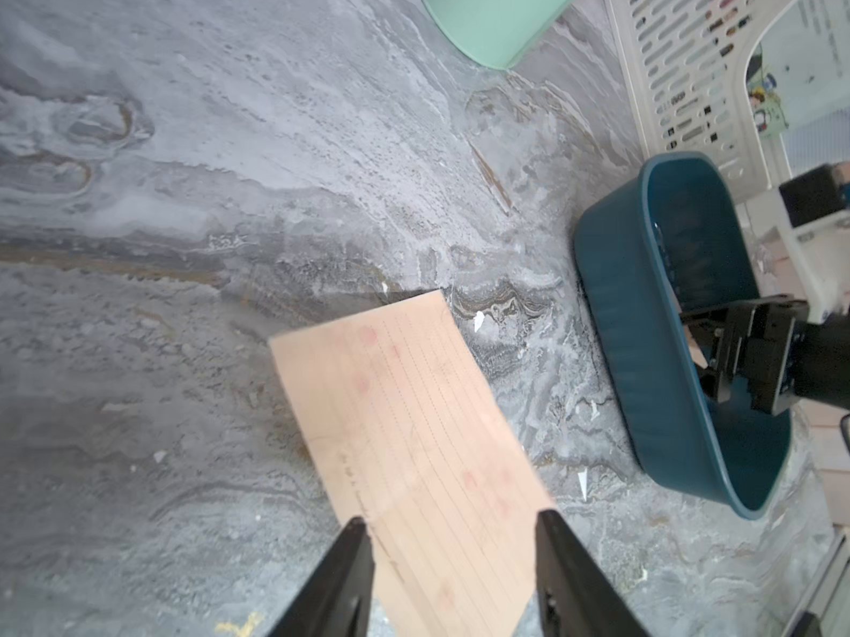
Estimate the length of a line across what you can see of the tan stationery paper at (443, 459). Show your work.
Physical size ~ 10.3 cm
Opposite edges: (336, 513), (509, 428)
Size in pixels = sqrt((509 - 336)**2 + (513 - 428)**2) = 193 px
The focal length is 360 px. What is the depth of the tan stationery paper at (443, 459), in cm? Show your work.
Depth = focal length * physical size / size in pixels = 360 * 10.3 / 193 = 19.2 cm
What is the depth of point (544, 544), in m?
0.09
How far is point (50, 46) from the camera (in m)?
0.13
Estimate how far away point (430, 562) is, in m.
0.18
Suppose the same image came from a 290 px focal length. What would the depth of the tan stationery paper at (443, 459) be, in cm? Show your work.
Depth = focal length * physical size / size in pixels = 290 * 10.3 / 193 = 15.5 cm
